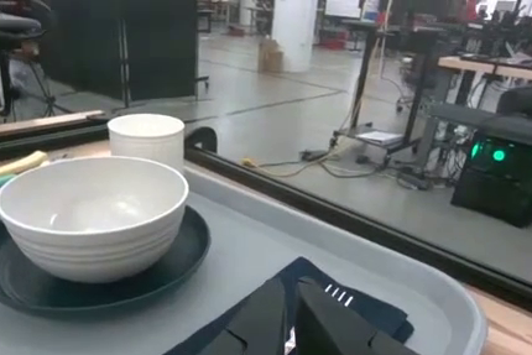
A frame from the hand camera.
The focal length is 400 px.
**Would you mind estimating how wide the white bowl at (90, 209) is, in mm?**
~125 mm

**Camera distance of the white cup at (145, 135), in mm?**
~438 mm

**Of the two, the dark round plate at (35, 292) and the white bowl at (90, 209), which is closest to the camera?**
the dark round plate

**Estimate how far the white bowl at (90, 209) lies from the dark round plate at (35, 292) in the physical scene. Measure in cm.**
~9.6 cm

